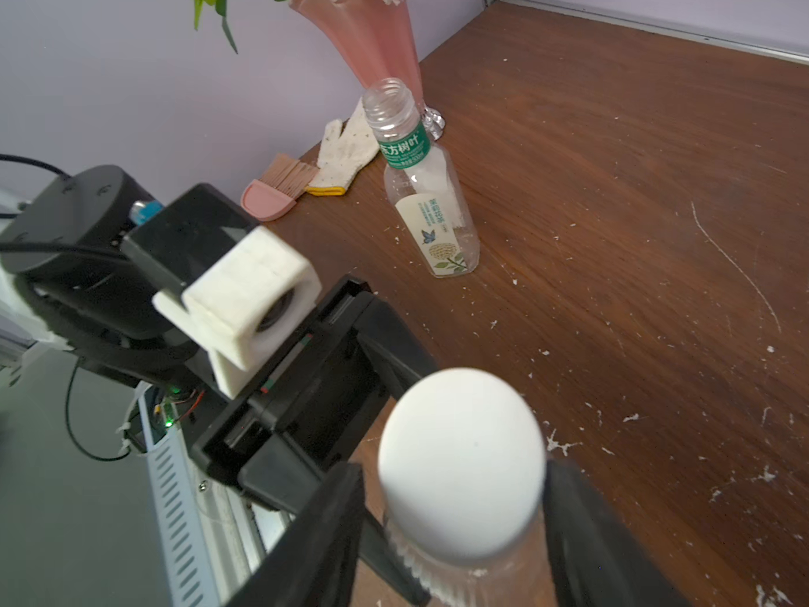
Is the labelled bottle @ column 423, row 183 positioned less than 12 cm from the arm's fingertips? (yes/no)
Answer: no
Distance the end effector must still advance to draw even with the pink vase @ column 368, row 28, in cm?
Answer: 42.7 cm
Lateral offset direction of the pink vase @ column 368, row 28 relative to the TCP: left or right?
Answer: left
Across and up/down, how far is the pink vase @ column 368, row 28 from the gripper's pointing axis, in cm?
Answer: left: 7.9 cm and up: 10.9 cm
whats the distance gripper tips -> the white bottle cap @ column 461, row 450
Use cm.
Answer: 1.8 cm
